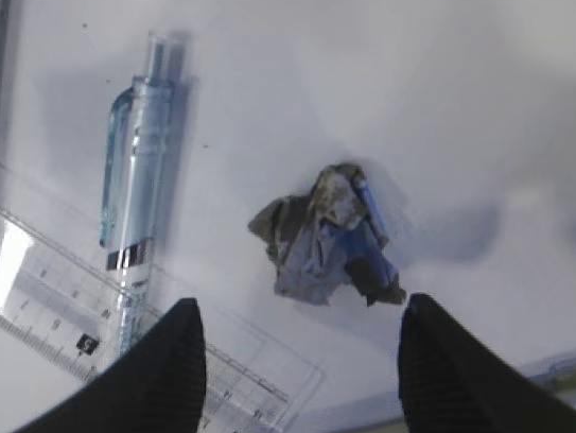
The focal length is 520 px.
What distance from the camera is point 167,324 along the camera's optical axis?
0.330 ft

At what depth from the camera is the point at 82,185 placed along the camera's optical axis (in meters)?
0.15

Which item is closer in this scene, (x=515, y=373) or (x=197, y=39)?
(x=515, y=373)

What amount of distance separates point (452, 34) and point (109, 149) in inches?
3.73

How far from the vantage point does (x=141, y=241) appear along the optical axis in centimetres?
14.3

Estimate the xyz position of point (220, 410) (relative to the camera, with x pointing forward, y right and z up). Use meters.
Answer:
(0.154, -0.020, -0.056)

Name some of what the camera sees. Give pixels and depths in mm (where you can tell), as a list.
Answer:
- crumpled paper scrap [327,236]: 131 mm
- clear ruler [121,338]

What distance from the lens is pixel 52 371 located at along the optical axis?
0.16 metres

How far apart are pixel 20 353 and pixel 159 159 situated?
0.08 metres

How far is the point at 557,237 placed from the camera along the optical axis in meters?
0.14

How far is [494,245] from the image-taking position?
0.14 meters

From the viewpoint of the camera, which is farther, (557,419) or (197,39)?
(197,39)

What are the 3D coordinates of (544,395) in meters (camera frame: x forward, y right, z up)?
(0.080, 0.039, -0.027)

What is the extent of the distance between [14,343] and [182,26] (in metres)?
0.11

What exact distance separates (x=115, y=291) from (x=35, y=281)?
24 mm

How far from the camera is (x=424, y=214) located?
0.468 feet

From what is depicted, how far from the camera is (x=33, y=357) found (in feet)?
0.54

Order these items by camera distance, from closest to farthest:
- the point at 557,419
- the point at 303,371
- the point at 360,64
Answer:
the point at 557,419, the point at 360,64, the point at 303,371
